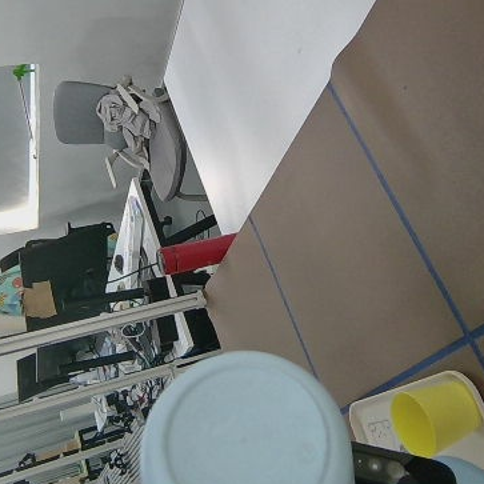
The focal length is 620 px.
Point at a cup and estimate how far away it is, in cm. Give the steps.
Location: (435, 416)
Edge pixels: (397, 434), (472, 396)
Span in the image = sqrt((472 - 397)^2 + (434 - 396)^2) = 84 px
Real span ≈ 9.9 cm
Depth = focal length * real span / span in the image = 620 * 9.9 / 84 = 73.1 cm
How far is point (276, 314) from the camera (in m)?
1.189
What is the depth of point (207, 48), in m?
1.558
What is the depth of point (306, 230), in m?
1.043
